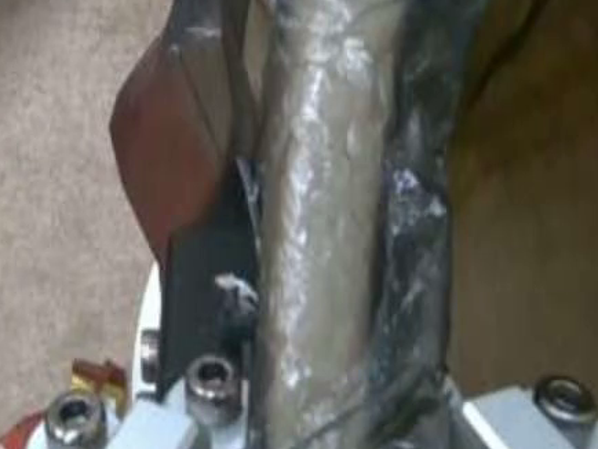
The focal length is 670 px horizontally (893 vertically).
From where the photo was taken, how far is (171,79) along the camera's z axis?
16.1 cm

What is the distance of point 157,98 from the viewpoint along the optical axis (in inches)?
6.45

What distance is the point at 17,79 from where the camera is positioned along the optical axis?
0.609 meters

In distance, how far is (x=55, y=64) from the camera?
2.063 feet

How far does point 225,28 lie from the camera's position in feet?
0.488

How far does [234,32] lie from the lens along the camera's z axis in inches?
5.75

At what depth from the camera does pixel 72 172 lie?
567 millimetres

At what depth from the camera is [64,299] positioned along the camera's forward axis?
502mm

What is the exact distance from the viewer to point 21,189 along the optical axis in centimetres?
54.7

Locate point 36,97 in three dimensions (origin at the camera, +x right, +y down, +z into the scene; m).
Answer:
(-0.248, -0.091, 0.604)
